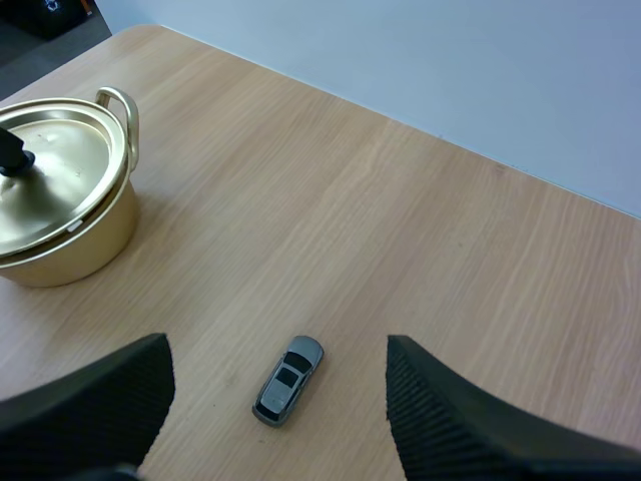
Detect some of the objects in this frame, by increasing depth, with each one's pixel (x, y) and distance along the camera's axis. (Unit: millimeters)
gray toy car: [277, 398], 266 mm
gold metal pot: [68, 200], 297 mm

